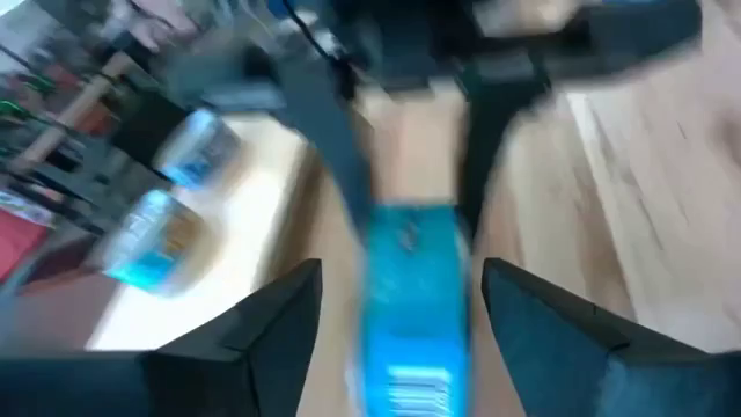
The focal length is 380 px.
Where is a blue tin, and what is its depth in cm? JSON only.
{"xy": [415, 279], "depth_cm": 12.6}
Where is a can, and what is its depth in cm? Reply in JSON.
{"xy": [202, 144], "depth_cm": 37.9}
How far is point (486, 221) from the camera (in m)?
0.23
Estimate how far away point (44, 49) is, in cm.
305.1
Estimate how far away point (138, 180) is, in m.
3.29
